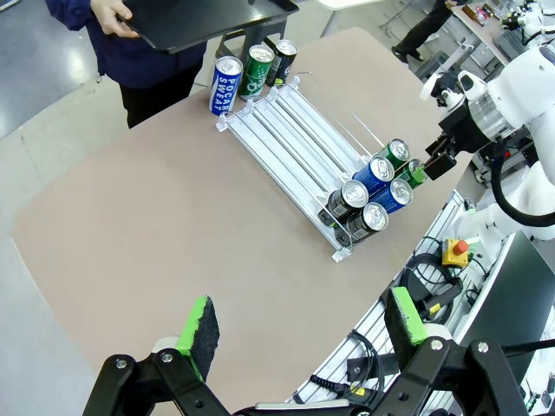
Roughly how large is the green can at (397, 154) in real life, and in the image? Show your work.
True size ≈ 4.9 cm
Edge pixels: (387, 144), (405, 162)
Apparent size = √((405 - 387)² + (162 - 144)²) = 25 px
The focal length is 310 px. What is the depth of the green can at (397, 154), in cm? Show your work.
Distance = focal length · true size / apparent size = 310 · 4.9 / 25 = 60.8 cm
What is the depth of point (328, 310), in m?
0.577
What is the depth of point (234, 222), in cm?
58.5
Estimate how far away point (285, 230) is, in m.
0.608
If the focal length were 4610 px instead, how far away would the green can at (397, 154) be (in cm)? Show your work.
Distance = focal length · true size / apparent size = 4610 · 4.9 / 25 = 903.6 cm
